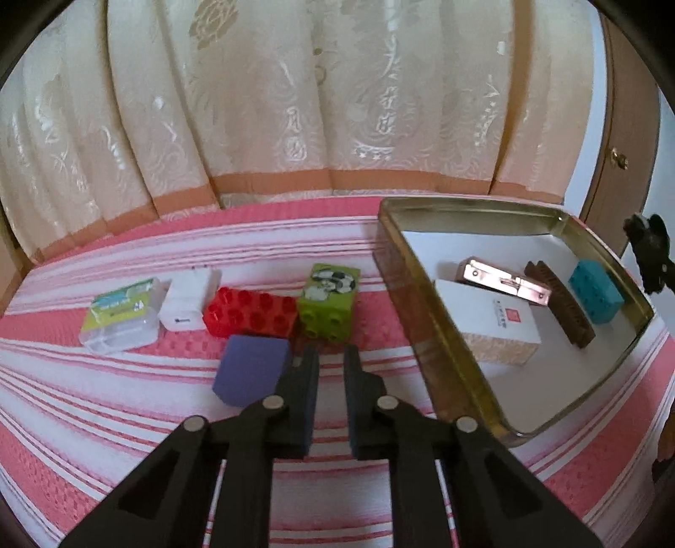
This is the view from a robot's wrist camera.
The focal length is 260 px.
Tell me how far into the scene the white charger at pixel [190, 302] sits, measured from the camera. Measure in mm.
Approximately 164 millimeters.
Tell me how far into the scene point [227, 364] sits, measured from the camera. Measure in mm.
Approximately 131 millimeters.
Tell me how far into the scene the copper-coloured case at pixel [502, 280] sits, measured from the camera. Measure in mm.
Approximately 149 millimeters.
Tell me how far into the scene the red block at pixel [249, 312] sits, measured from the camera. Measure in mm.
Approximately 160 millimeters.
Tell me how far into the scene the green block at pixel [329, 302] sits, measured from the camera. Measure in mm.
Approximately 146 millimeters.
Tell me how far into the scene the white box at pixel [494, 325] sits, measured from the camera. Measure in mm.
Approximately 130 millimeters.
